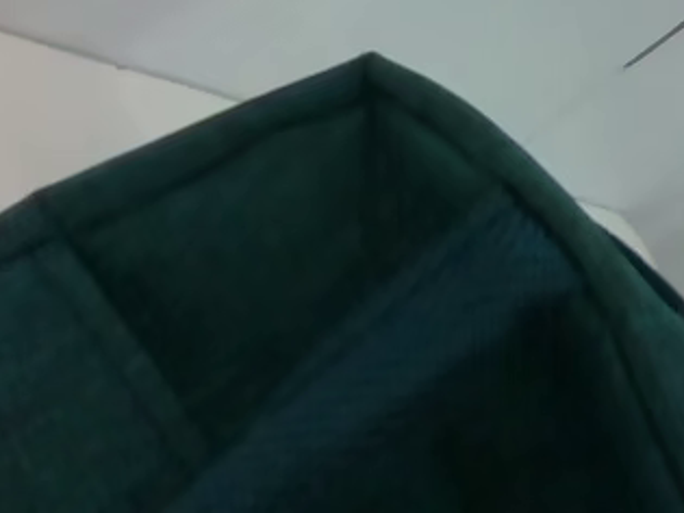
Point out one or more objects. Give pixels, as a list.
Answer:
- blue bag (426, 470)

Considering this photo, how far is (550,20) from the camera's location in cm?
63.7

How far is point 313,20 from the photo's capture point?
1.825ft

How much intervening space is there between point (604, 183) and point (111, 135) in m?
0.450

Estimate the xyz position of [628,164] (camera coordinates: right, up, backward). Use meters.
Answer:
(0.187, 0.060, -0.853)

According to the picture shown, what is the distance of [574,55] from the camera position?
681 mm

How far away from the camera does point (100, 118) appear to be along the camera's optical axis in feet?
1.642

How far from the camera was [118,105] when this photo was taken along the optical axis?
51.5cm

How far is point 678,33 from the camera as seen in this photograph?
70.7cm

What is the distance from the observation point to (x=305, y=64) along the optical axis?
1.917ft

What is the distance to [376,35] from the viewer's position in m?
0.587

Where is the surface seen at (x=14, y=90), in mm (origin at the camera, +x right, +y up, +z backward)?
(-113, 58, -469)
